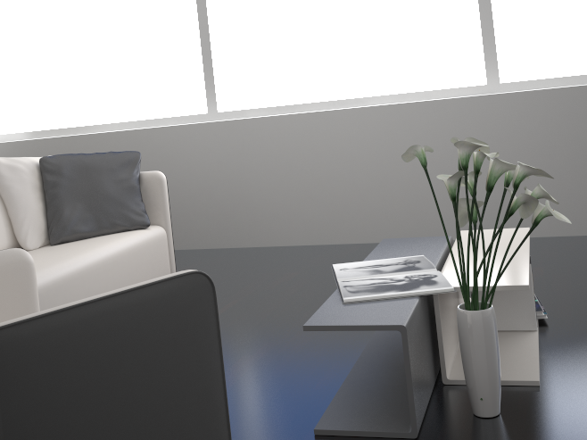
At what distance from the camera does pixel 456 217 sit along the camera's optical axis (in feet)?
7.67

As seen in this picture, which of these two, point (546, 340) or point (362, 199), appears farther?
point (362, 199)

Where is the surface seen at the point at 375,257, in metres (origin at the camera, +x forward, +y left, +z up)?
(3.16, -0.32, -0.14)

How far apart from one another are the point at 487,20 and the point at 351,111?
103 centimetres

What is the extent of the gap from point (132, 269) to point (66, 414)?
2525 mm

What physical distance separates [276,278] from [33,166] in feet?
4.70

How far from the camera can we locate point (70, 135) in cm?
597

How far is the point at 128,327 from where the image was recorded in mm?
1430

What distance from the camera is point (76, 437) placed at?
1362 millimetres

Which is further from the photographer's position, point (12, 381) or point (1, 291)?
point (1, 291)

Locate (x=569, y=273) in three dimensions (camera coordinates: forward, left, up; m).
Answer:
(3.88, -1.32, -0.25)

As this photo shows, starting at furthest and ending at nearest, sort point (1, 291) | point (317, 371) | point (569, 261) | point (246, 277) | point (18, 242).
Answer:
point (246, 277) > point (569, 261) > point (18, 242) > point (317, 371) > point (1, 291)

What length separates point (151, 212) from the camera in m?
4.23

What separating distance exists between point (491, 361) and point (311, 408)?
590 millimetres

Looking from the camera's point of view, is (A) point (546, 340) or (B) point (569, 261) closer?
(A) point (546, 340)

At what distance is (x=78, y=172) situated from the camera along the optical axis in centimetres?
408

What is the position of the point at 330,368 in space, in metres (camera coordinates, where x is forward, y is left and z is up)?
(2.92, -0.13, -0.52)

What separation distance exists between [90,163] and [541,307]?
2.32 m

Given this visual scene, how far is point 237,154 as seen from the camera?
532cm

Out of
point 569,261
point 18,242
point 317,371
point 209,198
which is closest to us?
point 317,371

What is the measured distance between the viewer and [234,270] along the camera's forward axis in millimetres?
4716

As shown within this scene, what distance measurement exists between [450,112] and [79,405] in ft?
12.5

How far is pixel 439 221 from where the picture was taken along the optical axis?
495cm
